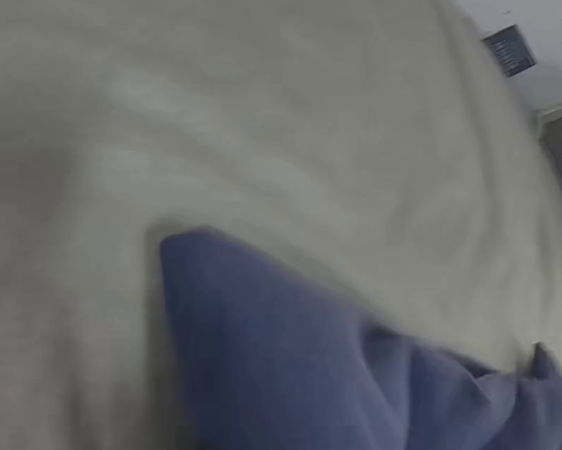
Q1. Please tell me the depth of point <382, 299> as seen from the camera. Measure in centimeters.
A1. 16.2 centimetres

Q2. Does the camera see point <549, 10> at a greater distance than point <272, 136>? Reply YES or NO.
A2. YES

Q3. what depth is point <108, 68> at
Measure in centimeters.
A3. 10.6 centimetres

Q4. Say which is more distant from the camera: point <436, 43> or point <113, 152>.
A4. point <436, 43>

